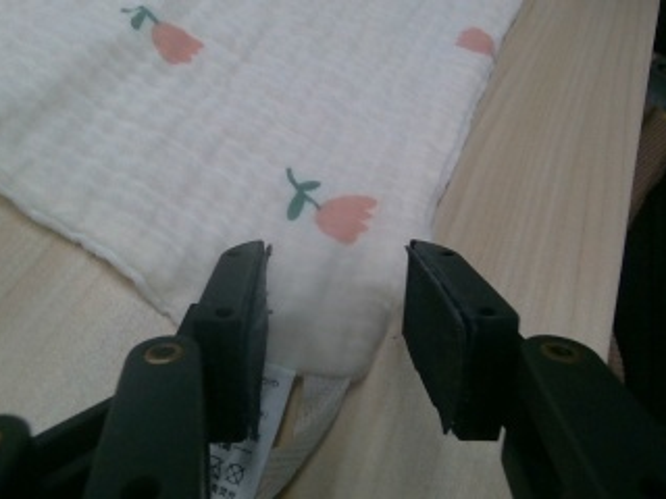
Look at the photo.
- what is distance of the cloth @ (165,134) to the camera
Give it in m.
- 0.128 m
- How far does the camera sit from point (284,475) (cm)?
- 10.1 cm
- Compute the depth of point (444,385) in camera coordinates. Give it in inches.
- 3.1 in
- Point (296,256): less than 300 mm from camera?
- Yes
